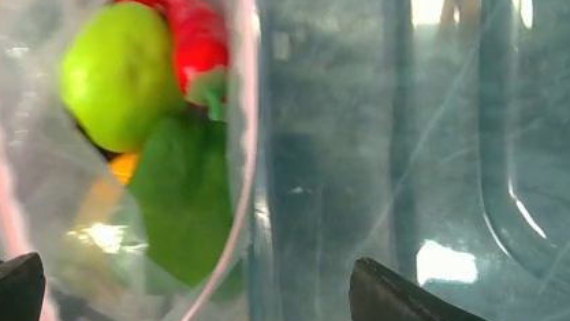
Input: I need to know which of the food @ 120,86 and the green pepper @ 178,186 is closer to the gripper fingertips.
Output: The green pepper.
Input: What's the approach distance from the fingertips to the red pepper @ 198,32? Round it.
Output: 5 inches.
